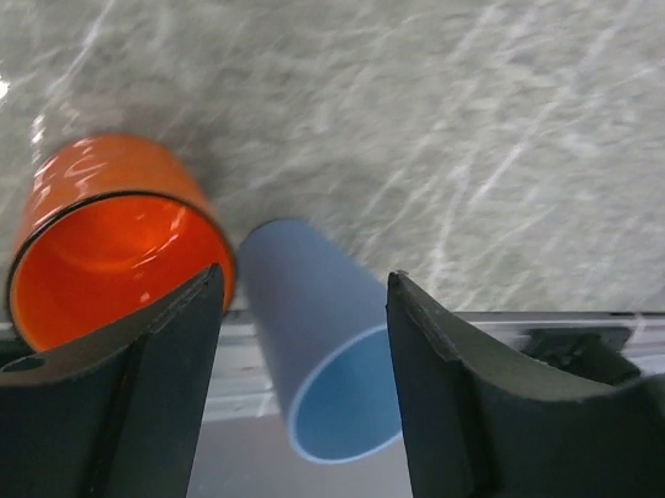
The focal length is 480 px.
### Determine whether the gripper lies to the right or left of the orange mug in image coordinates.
right

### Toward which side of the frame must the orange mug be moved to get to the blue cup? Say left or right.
right

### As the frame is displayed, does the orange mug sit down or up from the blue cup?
up

